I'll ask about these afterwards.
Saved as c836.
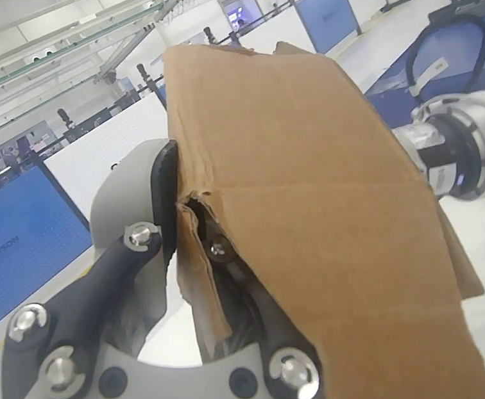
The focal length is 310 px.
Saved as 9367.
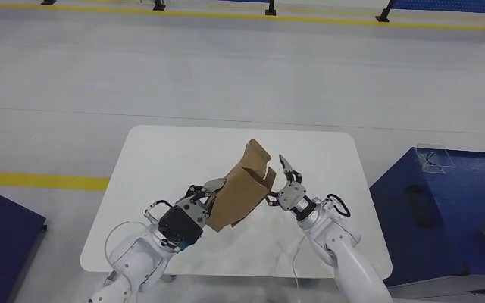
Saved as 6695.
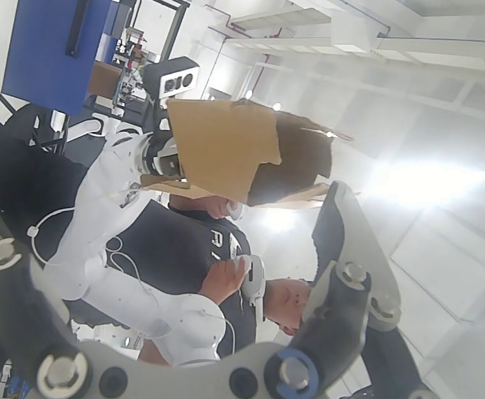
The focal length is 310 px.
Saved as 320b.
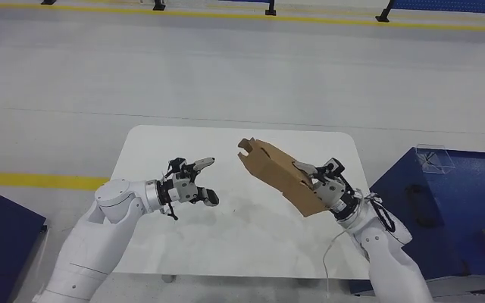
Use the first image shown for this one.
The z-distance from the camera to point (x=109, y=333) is 0.072 m.
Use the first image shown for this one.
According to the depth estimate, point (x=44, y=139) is 4.908 m from the camera.
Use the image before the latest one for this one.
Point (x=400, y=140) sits 5.109 m from the camera.
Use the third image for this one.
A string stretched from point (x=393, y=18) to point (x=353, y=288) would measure 6.573 m.
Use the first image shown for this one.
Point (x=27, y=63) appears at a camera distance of 4.922 m.
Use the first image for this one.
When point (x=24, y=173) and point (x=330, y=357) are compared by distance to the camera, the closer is point (x=330, y=357).
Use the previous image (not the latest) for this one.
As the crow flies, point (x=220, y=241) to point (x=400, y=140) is 4.857 m.
